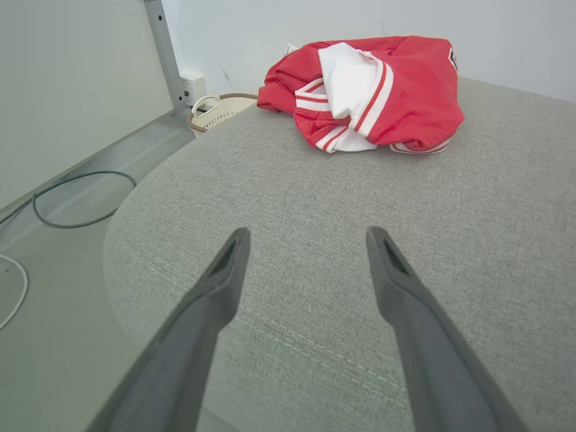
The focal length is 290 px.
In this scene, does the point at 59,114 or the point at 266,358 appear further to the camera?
the point at 59,114

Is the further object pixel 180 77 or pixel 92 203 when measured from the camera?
pixel 180 77

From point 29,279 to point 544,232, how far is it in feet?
2.507

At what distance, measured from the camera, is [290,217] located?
0.677 ft

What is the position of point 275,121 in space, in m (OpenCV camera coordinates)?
(-0.012, -0.096, 0.300)

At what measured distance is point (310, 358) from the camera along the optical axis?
0.505 feet

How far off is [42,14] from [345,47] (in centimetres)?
65.3

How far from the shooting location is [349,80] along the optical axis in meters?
0.242

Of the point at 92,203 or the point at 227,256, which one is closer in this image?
the point at 227,256

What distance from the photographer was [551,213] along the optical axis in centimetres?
18.4

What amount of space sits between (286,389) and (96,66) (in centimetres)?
80.3

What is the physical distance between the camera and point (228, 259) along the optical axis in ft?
0.290

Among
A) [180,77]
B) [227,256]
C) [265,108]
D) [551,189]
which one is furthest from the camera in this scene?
[180,77]

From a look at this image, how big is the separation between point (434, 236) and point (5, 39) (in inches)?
30.77

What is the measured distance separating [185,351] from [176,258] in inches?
5.93

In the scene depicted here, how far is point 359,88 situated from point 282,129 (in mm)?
83

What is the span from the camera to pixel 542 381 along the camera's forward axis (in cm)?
12.7

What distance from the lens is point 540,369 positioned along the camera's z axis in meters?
0.130

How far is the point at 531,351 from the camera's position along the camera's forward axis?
136mm

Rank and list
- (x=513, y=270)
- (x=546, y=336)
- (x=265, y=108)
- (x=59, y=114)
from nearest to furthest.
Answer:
(x=546, y=336), (x=513, y=270), (x=265, y=108), (x=59, y=114)

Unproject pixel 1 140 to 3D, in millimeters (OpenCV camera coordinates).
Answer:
(-552, -146, 567)

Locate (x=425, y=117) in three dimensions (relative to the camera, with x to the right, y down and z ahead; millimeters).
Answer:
(107, -77, 222)

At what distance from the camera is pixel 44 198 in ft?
2.311
